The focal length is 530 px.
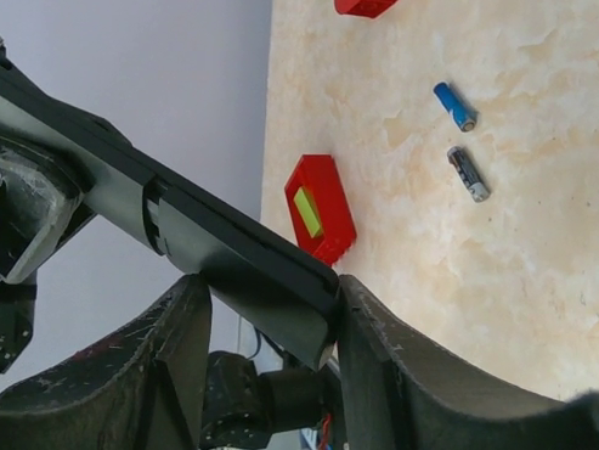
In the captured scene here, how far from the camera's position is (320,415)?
0.548 metres

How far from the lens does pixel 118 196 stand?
5.83 inches

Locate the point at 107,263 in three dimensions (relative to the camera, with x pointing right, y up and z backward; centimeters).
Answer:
(-28.1, -5.6, -76.2)

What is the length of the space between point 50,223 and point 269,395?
1.335 ft

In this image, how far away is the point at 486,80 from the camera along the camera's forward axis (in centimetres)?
33.4

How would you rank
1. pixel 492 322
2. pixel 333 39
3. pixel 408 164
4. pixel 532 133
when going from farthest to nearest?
pixel 333 39 → pixel 408 164 → pixel 492 322 → pixel 532 133

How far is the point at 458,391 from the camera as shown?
0.071 meters

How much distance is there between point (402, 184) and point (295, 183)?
156 millimetres

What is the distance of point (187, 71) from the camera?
0.728 m

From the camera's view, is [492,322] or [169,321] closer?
[169,321]

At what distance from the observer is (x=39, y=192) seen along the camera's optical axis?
0.504ft

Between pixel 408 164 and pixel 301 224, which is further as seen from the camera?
pixel 301 224

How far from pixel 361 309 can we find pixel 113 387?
56 mm

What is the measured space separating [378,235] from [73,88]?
0.466 m

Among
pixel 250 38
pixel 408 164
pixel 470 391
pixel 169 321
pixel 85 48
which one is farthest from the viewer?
pixel 250 38

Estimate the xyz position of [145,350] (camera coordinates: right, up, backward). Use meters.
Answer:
(-0.026, -0.021, -0.088)

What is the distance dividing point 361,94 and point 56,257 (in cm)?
50.0

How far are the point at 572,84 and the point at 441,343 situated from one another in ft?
0.655

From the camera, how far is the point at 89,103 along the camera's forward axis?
690mm

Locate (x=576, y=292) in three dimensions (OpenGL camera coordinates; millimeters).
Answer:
(146, -36, -282)

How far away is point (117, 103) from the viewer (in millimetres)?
704

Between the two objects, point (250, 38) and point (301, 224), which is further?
point (250, 38)

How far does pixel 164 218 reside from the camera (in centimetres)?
14.3
